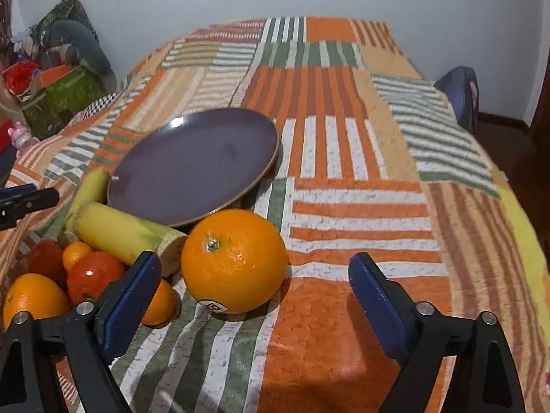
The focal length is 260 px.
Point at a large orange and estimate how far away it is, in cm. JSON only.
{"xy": [234, 259], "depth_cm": 12.5}
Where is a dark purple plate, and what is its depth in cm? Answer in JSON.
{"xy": [199, 162], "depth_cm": 26.8}
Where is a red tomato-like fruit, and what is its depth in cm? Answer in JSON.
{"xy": [95, 274], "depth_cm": 13.9}
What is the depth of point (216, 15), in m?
1.10
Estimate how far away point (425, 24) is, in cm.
90.0
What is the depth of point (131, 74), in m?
0.60
